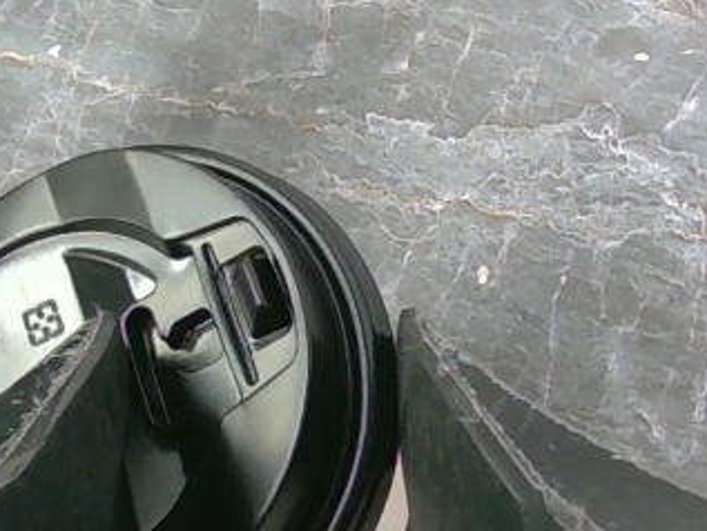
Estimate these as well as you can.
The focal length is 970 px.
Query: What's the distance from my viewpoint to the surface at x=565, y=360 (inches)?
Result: 9.8 in
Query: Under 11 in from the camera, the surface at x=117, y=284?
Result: yes
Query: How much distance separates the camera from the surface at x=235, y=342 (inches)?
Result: 5.5 in
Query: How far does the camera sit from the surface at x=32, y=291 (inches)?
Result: 6.1 in
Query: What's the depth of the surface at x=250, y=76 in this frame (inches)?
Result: 11.8 in
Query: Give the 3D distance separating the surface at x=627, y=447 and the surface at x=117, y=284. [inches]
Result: 5.6 in
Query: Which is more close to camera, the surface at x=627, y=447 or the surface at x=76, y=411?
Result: the surface at x=76, y=411
